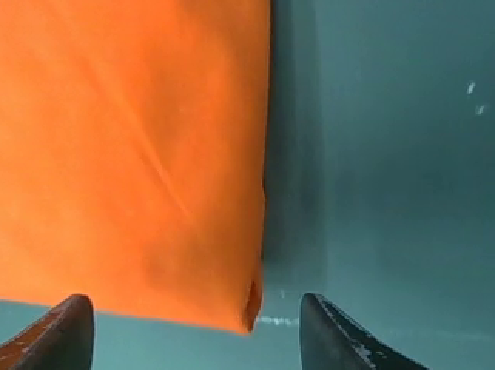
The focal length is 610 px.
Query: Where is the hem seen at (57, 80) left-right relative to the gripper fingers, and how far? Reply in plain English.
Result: Best guess: 3.6 cm left.
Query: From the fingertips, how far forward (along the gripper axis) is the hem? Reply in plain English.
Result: About 5.0 cm, forward only.
